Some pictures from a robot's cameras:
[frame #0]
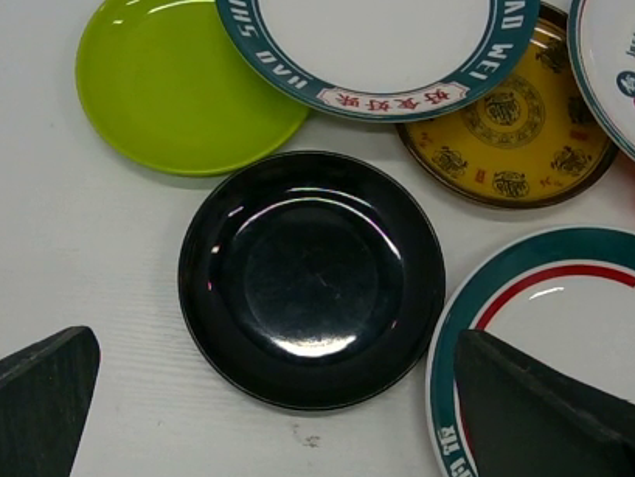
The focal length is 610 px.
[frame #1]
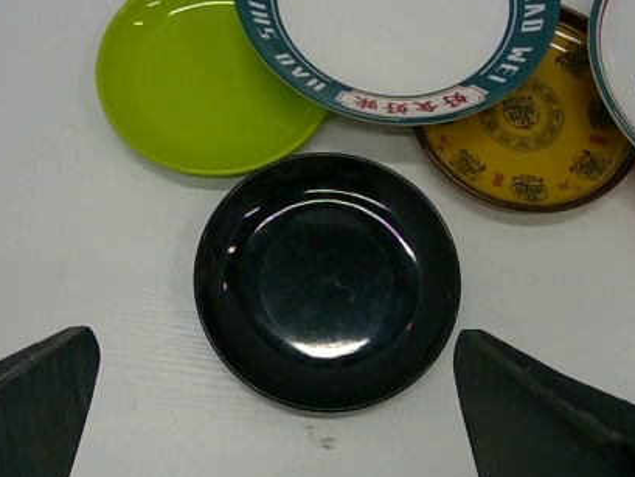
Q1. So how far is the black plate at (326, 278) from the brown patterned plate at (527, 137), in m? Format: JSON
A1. {"value_m": 0.158}

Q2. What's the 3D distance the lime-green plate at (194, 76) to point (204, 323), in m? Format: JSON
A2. {"value_m": 0.163}

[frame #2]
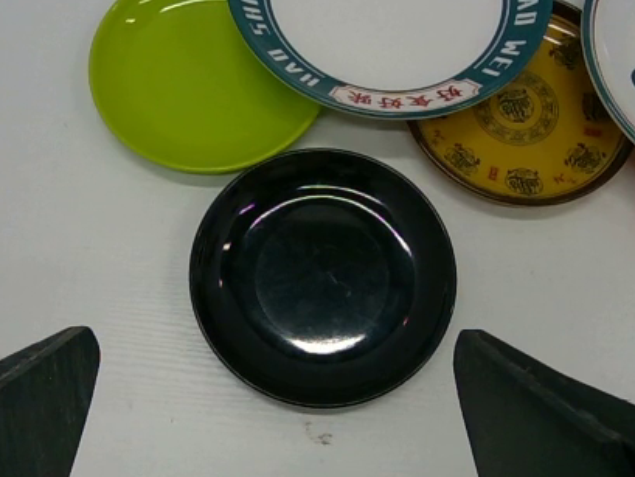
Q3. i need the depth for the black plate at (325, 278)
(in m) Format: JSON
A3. {"value_m": 0.350}

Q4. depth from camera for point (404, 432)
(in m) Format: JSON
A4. {"value_m": 0.332}

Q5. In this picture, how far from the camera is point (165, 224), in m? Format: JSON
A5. {"value_m": 0.364}

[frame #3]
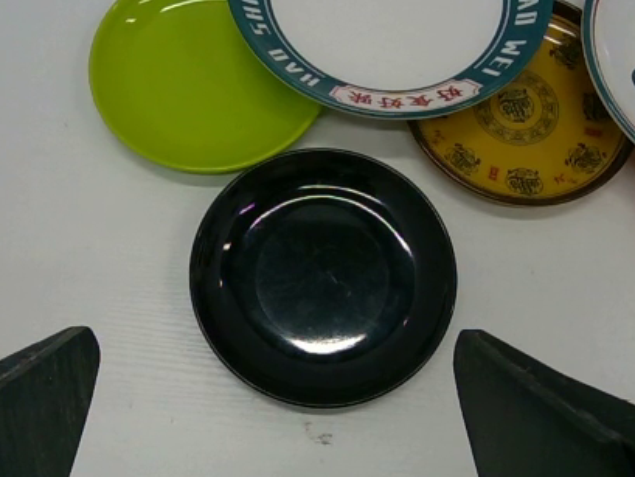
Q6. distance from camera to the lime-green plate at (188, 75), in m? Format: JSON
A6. {"value_m": 0.390}

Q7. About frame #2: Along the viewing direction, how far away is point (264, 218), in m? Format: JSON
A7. {"value_m": 0.355}

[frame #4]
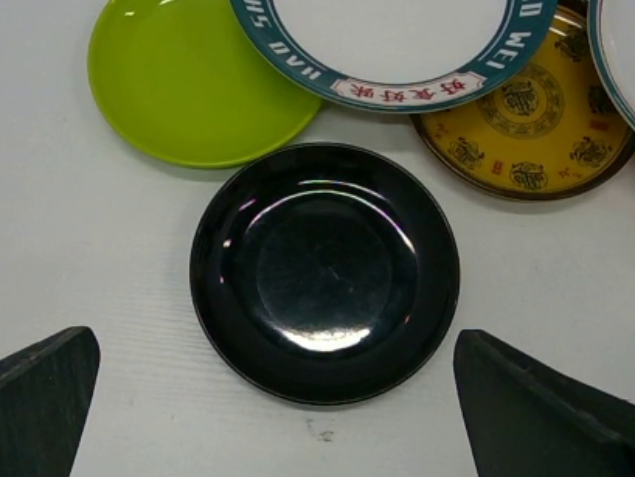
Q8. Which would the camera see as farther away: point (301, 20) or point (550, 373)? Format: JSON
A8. {"value": "point (301, 20)"}

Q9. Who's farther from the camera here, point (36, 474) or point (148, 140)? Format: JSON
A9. {"value": "point (148, 140)"}

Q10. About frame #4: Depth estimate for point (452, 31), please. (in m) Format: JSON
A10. {"value_m": 0.373}

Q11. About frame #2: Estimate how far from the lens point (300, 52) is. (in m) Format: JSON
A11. {"value_m": 0.370}

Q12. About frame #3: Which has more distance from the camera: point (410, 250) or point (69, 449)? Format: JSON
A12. {"value": "point (410, 250)"}

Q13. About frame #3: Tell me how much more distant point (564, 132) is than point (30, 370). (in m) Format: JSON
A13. {"value_m": 0.276}

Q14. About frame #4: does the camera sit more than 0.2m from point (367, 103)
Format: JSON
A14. {"value": true}

